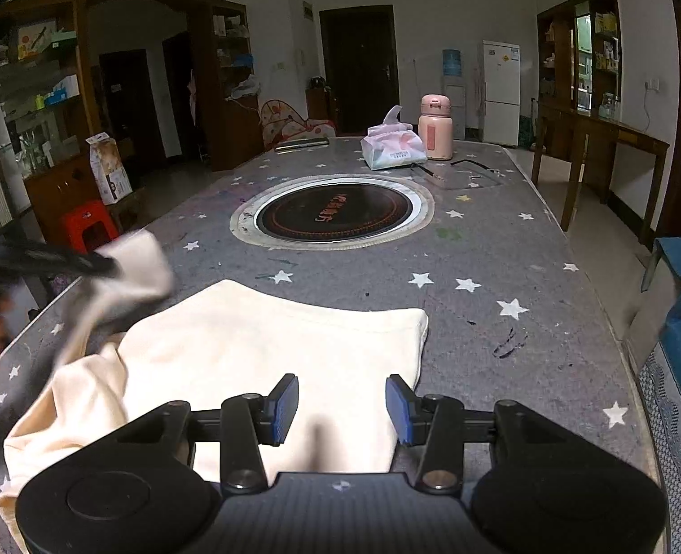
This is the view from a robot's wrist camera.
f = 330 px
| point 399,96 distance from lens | 165 inches |
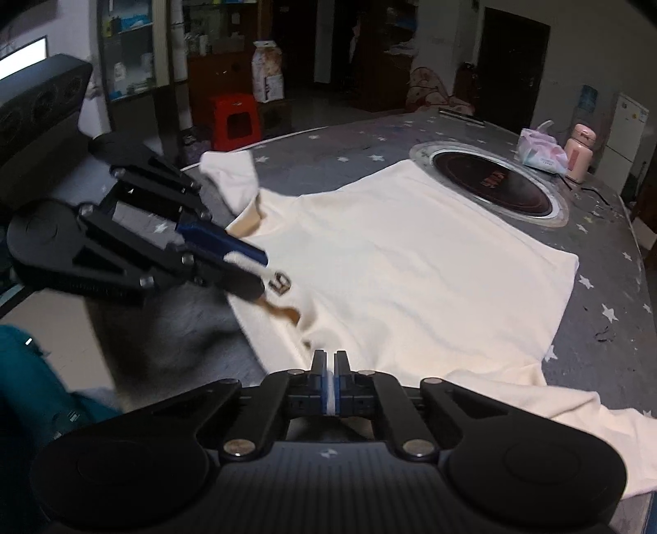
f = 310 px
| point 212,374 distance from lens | 7 inches |
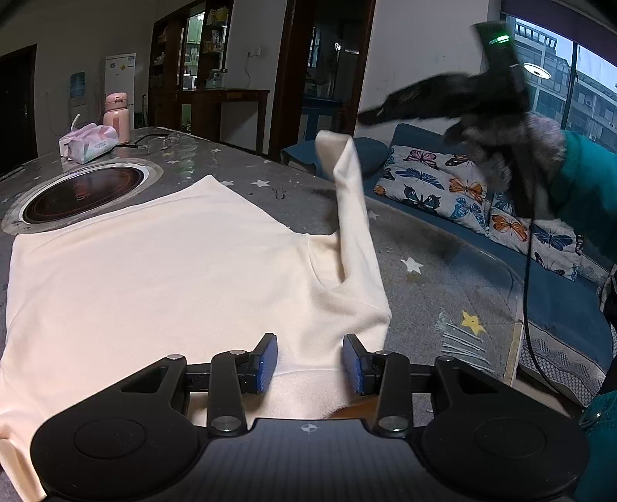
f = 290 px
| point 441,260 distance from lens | 11 inches |
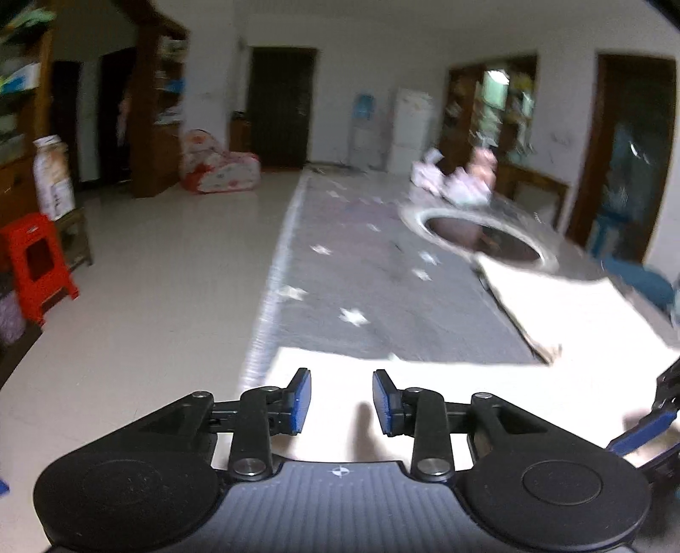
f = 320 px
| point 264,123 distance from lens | 162 inches |
